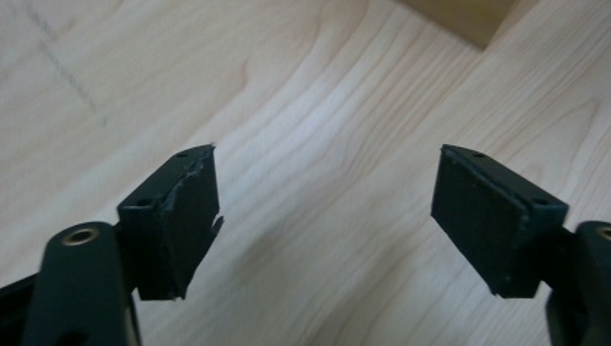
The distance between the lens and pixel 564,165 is 0.129 m.
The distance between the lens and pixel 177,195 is 0.076 m.
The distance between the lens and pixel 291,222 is 0.122 m.
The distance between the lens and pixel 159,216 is 0.069 m.
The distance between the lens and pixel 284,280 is 0.113 m.
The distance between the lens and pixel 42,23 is 0.175 m.
